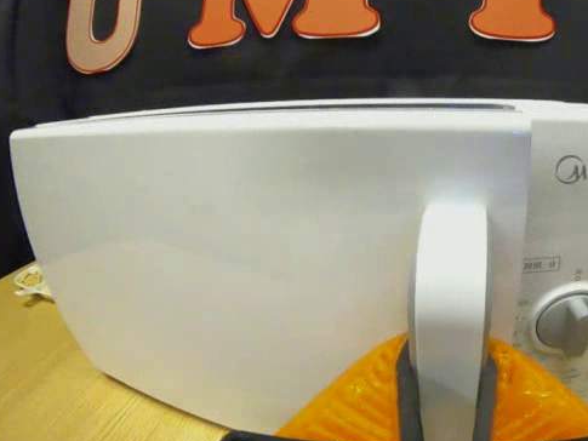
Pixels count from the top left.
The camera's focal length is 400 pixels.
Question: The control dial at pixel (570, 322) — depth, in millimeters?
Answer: Approx. 146 mm

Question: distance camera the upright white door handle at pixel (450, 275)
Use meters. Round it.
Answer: Approx. 0.10 m

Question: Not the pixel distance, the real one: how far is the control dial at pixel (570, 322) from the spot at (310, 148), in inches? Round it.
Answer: Approx. 6 in

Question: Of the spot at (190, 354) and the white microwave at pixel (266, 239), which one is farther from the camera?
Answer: The spot at (190, 354)

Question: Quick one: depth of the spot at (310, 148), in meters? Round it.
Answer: Approx. 0.13 m

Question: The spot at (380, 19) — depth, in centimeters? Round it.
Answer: Approx. 55 cm

